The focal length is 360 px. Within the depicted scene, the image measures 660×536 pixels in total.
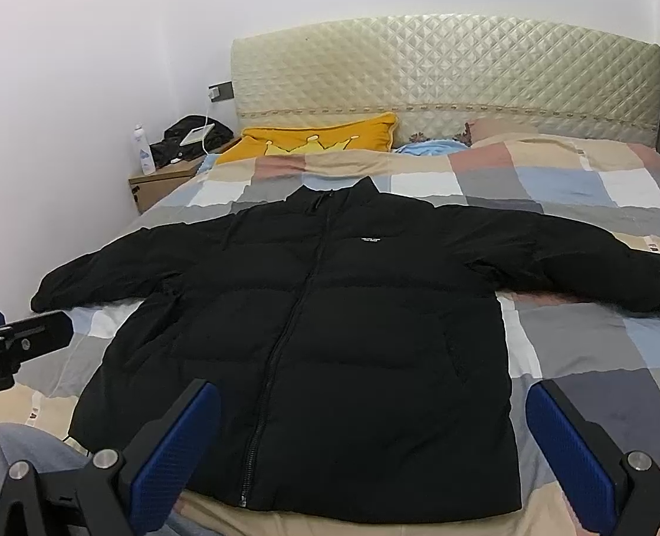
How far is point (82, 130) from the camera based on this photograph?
1186 millimetres

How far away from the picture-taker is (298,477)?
309 mm

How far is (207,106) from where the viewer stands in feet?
5.38

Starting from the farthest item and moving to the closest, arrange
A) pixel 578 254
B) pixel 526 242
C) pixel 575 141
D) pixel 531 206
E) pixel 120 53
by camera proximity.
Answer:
1. pixel 120 53
2. pixel 575 141
3. pixel 531 206
4. pixel 526 242
5. pixel 578 254

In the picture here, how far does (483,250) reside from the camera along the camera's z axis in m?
0.56

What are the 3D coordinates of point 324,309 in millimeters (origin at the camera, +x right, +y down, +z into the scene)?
(-9, 58, 505)

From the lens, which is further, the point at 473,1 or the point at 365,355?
the point at 473,1

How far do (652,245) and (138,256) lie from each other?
3.755 ft

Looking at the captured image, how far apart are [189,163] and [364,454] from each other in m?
1.44

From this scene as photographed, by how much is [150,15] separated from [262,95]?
0.84 meters

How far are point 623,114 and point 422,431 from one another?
53.82 inches

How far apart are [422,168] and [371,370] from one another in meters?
0.77

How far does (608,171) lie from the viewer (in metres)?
0.80

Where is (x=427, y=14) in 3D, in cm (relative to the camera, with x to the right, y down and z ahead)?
(33.7, -96.6, 109.7)

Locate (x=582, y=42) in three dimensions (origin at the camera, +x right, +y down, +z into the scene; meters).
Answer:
(0.857, -0.820, 0.866)

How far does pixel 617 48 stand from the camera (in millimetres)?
813

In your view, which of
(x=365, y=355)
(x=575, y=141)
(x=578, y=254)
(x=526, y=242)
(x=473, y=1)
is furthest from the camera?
(x=473, y=1)

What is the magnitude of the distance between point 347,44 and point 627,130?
44.08 inches

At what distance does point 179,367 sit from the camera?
17.07 inches

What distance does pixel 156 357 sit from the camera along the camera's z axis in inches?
17.94

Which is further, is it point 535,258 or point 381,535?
point 535,258

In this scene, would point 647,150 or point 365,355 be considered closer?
point 365,355

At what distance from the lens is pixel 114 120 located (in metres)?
1.34
